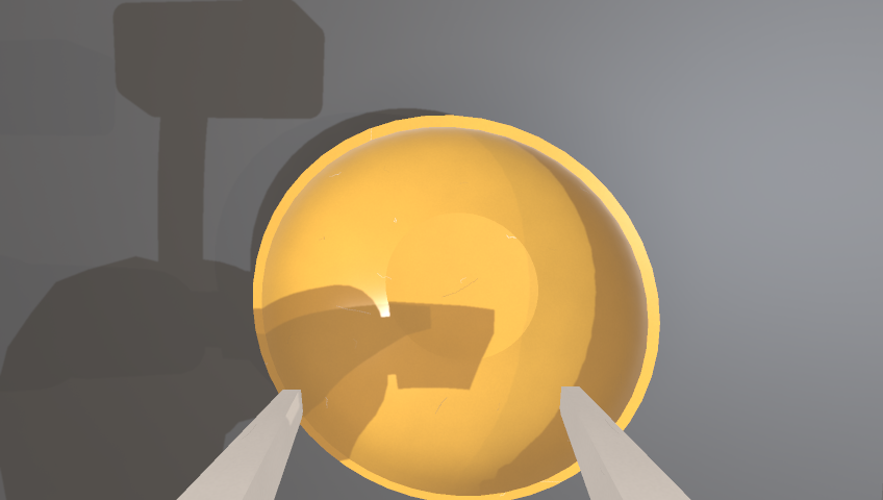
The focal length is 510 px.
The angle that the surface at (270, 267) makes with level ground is 86 degrees.
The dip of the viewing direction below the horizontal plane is 73 degrees.
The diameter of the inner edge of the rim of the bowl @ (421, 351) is 13.7 centimeters.
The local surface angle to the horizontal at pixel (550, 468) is 87 degrees.
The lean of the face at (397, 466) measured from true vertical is 9 degrees.
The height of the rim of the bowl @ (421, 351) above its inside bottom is 4.4 centimeters.
